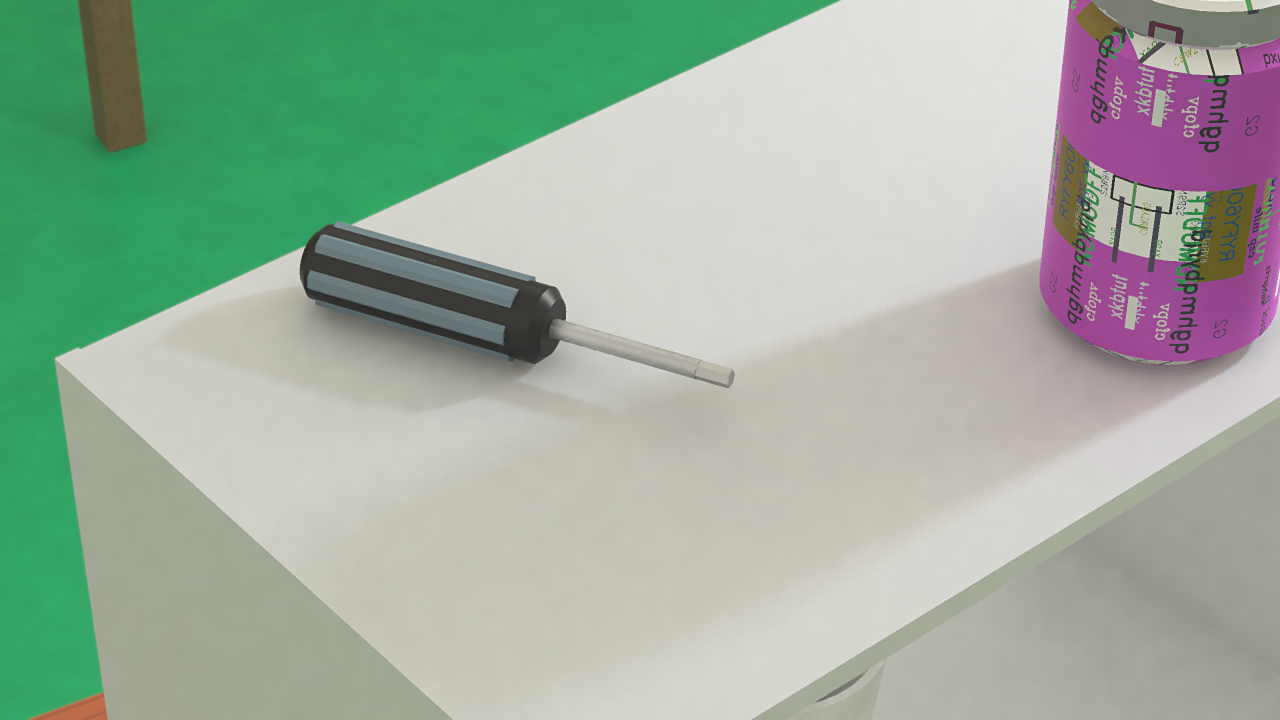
[request] Find the depth of the screwdriver at <462, 301>. Give it in millimetres. A rough figure will do.
[reply] approx. 860 mm
[request] How far off is the surface at <855, 717> from whoever took this picture, in millimetres? A rough figure will do.
[reply] approx. 980 mm
[request] The surface at <985, 147>: less than 700 mm from camera?
[reply] no
[request] Could you estimate how much farther the surface at <1035, 3> is from the camera than the surface at <1105, 212>, in millimetres? A rough figure will do.
[reply] approx. 185 mm
